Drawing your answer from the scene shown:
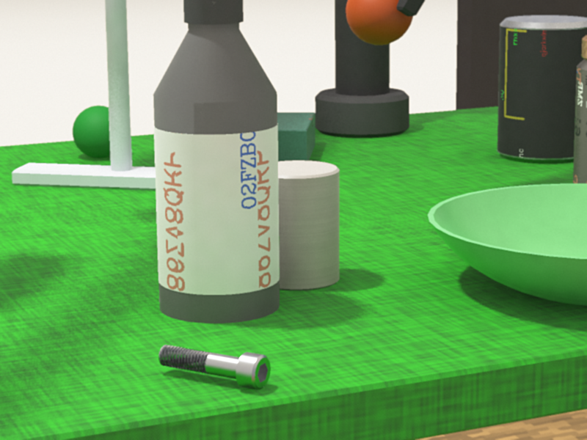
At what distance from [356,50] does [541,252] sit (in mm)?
463

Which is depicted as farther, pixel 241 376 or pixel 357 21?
pixel 357 21

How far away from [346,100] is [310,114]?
0.195 feet

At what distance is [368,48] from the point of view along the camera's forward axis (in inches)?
50.53

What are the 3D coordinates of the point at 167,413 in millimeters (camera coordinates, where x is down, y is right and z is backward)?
(81, -53, -623)

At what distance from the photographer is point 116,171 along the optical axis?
108.3 centimetres

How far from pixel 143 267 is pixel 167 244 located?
0.112 meters

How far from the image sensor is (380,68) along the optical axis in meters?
1.292

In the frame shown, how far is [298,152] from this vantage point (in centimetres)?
116.1

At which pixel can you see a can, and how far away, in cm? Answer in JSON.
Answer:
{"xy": [538, 87], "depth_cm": 114.6}

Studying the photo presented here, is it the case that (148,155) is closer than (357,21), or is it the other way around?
(357,21)

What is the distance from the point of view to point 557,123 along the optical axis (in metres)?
1.151

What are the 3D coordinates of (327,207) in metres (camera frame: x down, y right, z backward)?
(-0.007, 0.018, -0.803)

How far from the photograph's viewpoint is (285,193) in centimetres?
79.5

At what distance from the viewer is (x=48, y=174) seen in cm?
108.8

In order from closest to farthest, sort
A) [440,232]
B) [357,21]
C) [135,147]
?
[440,232] < [357,21] < [135,147]

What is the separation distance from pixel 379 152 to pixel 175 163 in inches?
19.71

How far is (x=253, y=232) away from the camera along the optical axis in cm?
74.5

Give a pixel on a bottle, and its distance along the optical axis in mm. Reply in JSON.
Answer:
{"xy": [216, 174], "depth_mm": 732}
